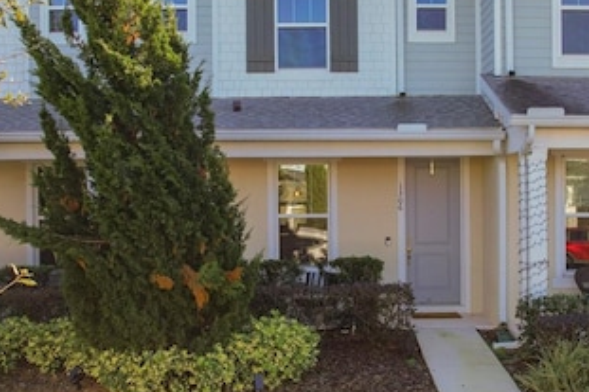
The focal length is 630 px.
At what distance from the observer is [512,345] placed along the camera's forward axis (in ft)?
24.3

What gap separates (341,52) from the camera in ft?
32.4

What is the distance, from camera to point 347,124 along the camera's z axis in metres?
8.64

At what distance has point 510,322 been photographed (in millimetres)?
8158

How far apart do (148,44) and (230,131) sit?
2.59 meters

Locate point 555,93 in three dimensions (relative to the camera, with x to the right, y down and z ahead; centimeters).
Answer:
(365, -143, 854)

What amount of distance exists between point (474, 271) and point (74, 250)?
5883 mm

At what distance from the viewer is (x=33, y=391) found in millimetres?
6413

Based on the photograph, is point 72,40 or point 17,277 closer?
point 17,277

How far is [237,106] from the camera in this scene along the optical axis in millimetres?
9396

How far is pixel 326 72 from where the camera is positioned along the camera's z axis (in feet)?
32.7

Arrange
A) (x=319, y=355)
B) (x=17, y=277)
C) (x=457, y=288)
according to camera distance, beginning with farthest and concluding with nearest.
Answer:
(x=457, y=288) > (x=319, y=355) > (x=17, y=277)

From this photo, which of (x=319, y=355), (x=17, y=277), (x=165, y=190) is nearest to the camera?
(x=17, y=277)

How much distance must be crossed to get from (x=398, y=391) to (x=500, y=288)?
2.97 meters

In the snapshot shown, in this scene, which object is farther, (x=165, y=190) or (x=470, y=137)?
(x=470, y=137)

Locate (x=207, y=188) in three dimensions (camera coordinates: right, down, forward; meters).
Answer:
(-0.79, -0.07, 5.96)

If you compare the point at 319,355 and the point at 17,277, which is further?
the point at 319,355

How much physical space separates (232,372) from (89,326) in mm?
1435

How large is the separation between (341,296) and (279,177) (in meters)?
2.95

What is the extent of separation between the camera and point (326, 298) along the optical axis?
7335 mm

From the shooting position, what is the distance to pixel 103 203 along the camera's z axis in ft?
19.2

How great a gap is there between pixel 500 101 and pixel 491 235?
1930 millimetres

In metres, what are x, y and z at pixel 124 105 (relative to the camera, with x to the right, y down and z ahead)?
(-1.50, -0.81, 5.81)
